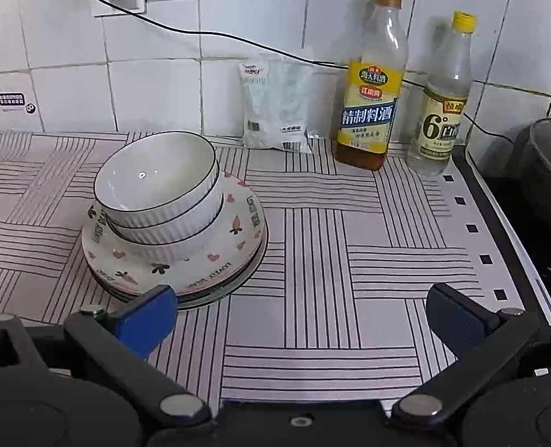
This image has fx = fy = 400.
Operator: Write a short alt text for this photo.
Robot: Gripper facing bowls, plates and bottles
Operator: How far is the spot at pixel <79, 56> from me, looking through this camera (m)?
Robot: 0.538
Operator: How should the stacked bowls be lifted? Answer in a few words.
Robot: Gently, keeping the stack level
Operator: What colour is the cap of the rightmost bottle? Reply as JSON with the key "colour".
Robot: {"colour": "yellow"}
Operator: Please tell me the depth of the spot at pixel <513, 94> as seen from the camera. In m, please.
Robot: 0.569
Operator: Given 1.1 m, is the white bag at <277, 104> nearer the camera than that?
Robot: Yes.
